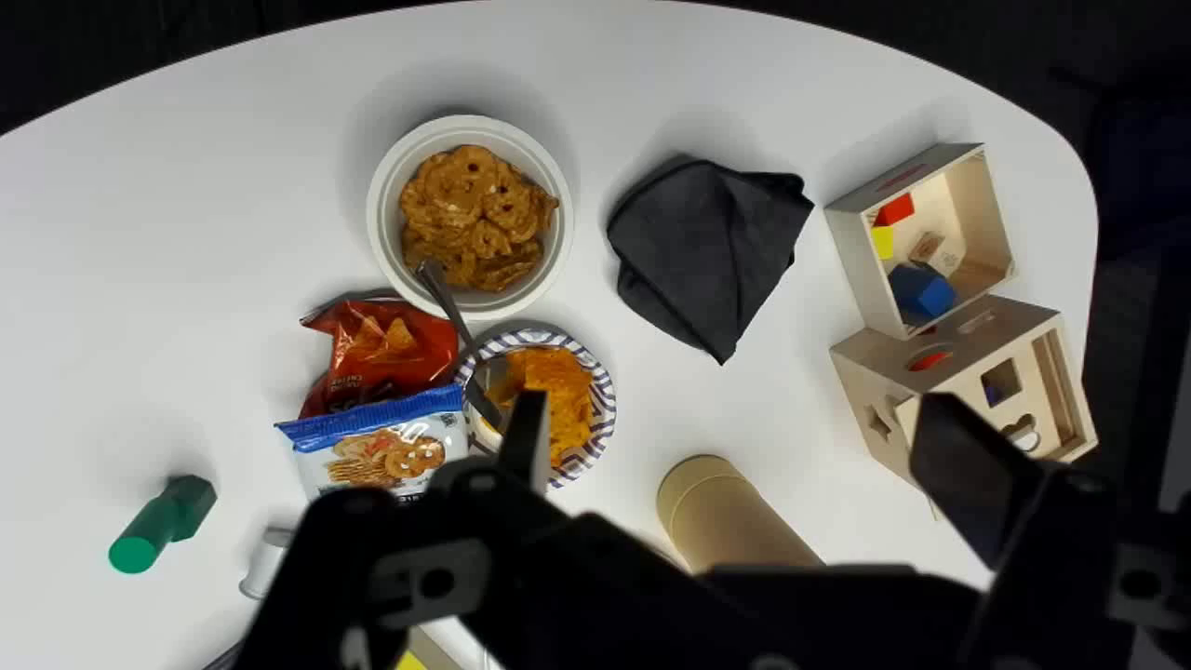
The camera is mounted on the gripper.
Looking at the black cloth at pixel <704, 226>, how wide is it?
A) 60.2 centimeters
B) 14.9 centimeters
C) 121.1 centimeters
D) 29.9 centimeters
B
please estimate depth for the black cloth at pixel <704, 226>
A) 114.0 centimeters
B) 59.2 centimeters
B
